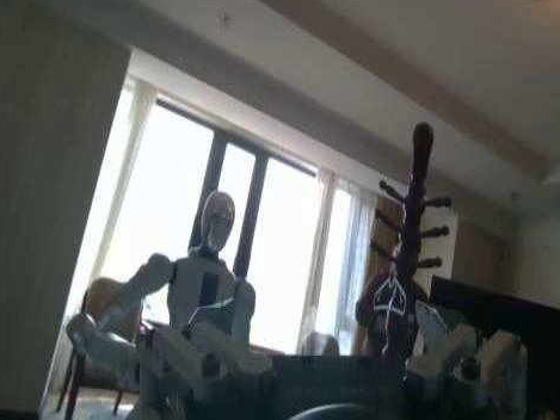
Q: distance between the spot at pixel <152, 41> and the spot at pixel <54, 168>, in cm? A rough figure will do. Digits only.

107

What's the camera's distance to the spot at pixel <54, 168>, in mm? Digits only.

3075

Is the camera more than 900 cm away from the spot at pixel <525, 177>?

no

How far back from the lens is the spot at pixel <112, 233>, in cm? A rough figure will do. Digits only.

406

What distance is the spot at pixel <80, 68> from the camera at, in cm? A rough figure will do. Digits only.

315

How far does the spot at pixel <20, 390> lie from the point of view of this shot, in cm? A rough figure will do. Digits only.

292

